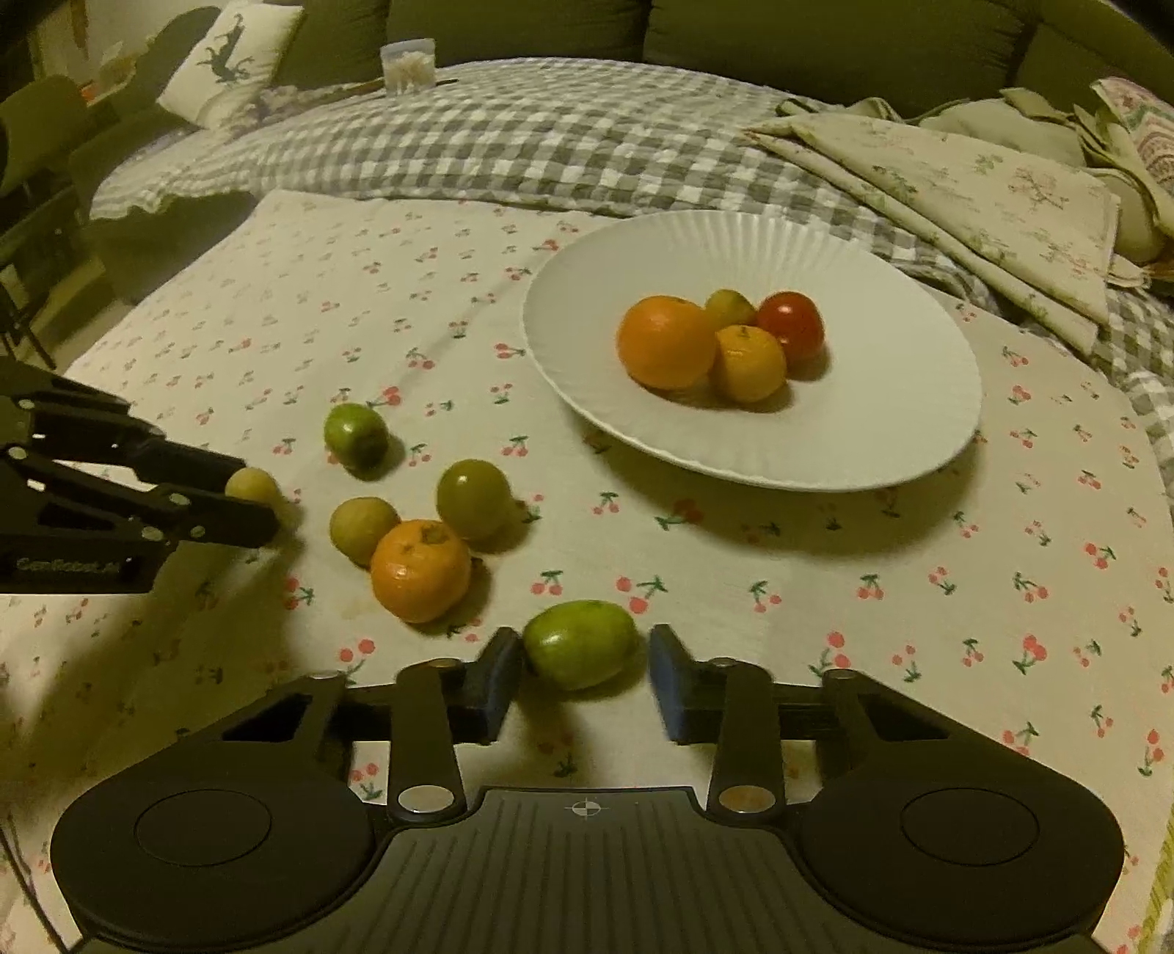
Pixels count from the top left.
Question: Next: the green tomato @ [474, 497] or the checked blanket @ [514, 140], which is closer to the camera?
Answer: green tomato

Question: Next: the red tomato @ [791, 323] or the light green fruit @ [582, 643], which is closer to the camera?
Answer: light green fruit

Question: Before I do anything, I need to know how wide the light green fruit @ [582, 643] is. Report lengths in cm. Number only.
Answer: 3.0

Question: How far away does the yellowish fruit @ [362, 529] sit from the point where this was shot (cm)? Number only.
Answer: 18.3

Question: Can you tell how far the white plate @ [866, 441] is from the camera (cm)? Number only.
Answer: 19.4

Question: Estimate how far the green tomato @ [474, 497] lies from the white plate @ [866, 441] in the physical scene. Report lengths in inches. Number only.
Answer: 5.9

